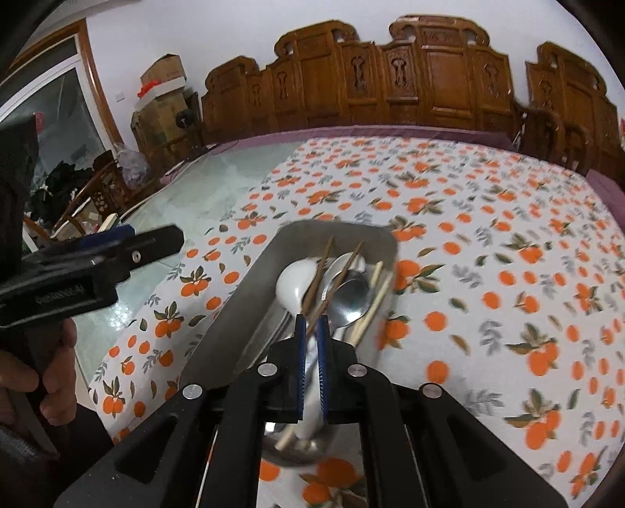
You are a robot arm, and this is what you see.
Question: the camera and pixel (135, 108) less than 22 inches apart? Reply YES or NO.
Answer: NO.

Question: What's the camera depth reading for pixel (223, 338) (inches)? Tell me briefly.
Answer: Pixel (223, 338) appears at a camera distance of 7 inches.

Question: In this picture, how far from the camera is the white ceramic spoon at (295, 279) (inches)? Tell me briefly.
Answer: The camera is separated from the white ceramic spoon at (295, 279) by 9 inches.

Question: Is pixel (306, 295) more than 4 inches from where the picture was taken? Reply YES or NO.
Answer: YES.

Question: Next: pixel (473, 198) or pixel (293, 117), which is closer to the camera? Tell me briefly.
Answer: Depth-wise, of pixel (473, 198) and pixel (293, 117), the nearer is pixel (473, 198).

